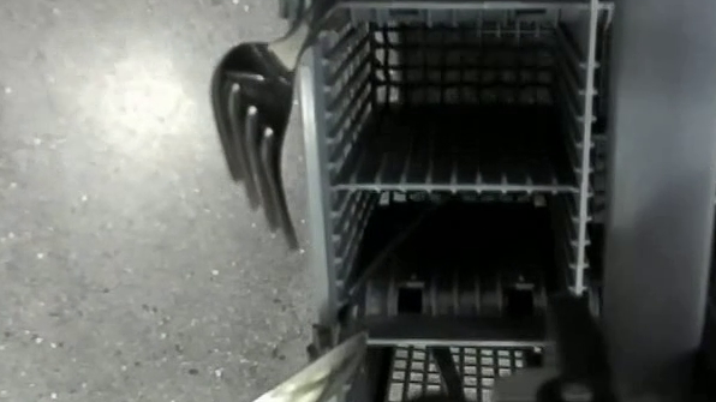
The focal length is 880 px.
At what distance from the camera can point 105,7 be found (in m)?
0.376

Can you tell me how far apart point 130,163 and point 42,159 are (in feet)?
0.122

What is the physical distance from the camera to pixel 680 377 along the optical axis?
13.8cm

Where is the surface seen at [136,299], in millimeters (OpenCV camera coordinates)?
(-101, 46, 422)

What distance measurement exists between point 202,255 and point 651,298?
0.979ft

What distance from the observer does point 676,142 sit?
12.8 centimetres

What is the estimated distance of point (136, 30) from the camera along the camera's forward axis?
37.8 centimetres

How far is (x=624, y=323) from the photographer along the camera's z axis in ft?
0.452

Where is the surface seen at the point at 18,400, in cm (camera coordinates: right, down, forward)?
(-16.3, 9.8, 44.6)

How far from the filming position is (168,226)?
407 mm

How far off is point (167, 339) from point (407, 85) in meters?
0.173

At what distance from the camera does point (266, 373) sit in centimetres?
43.0

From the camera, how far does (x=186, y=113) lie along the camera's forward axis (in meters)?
0.388

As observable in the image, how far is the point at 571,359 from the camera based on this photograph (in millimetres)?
137

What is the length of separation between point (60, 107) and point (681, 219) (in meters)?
0.316

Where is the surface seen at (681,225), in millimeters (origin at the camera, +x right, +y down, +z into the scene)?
(50, 4, 132)
